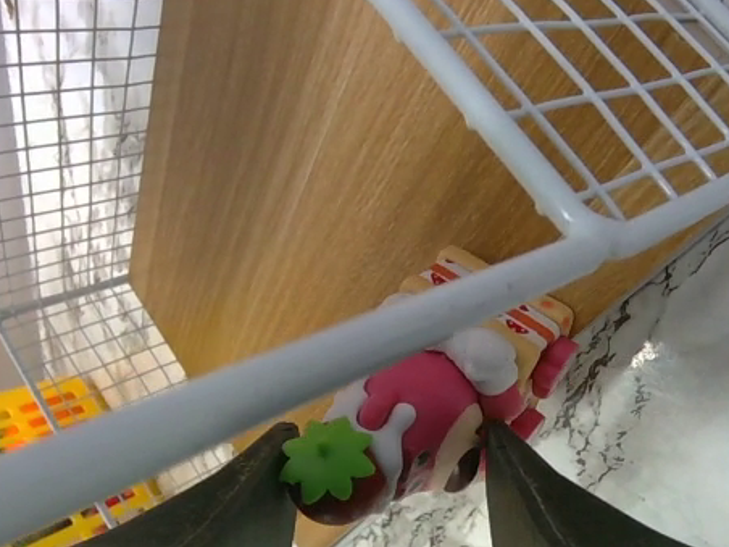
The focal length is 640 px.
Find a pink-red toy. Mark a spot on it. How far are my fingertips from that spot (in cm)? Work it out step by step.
Where the fingertips would meet: pixel (392, 440), depth ≈ 14.9 cm
Pink-red toy: pixel (394, 438), depth ≈ 12.5 cm
Ahead = object depth - fingertip depth = 12.5 - 14.9 = -2.4 cm
Right of the fingertips ≈ 0.1 cm
Down from the fingertips ≈ -0.4 cm
Distance = √(ahead² + right² + down²) = √((-2.4)² + 0.1² + (-0.4)²) = 2.4 cm
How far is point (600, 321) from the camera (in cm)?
16.5
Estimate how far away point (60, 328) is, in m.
0.564
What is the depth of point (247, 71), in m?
0.208
